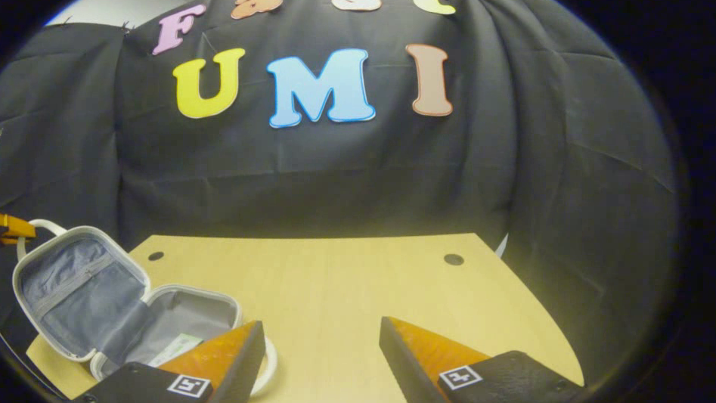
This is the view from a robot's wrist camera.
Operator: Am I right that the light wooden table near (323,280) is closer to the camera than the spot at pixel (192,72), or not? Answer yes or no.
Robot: yes
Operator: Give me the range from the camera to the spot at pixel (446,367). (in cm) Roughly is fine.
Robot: It's 8cm away.
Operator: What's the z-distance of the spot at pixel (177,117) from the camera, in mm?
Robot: 660mm from the camera.
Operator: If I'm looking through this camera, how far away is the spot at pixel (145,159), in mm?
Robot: Looks like 683mm.
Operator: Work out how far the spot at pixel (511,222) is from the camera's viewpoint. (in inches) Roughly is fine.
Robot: Around 33in.
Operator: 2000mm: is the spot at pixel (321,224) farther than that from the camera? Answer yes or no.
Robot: no
